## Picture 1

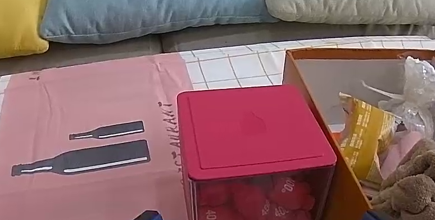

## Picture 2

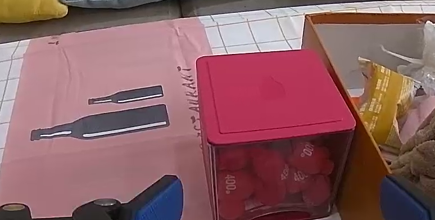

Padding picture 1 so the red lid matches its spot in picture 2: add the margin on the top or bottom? bottom
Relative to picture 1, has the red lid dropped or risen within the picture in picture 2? risen
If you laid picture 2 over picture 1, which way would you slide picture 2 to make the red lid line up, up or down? down
